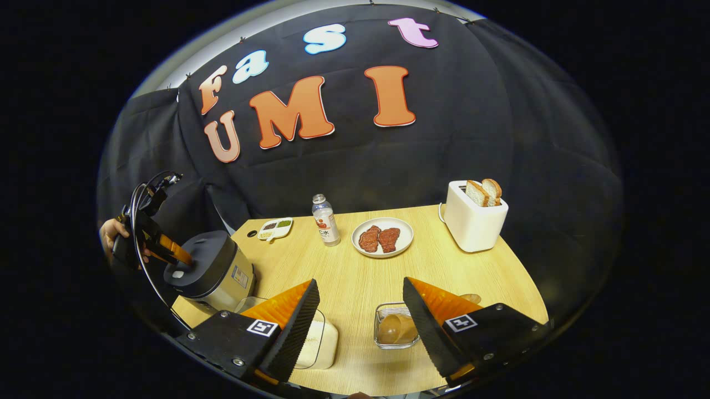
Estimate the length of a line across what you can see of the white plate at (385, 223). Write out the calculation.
True size ~ 20.1 cm
Opposite edges: (351, 237), (412, 237)
Apparent size = 412 - 351 = 61 px
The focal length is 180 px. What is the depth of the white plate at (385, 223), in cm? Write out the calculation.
Distance from the camera = focal length * true size / apparent size = 180 * 20.1 / 61 = 59.3 cm
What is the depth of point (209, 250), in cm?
31.4
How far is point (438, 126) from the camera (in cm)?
59.1
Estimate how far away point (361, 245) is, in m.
0.546
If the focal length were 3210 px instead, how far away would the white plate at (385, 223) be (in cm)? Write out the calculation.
Distance from the camera = focal length * true size / apparent size = 3210 * 20.1 / 61 = 1057.7 cm
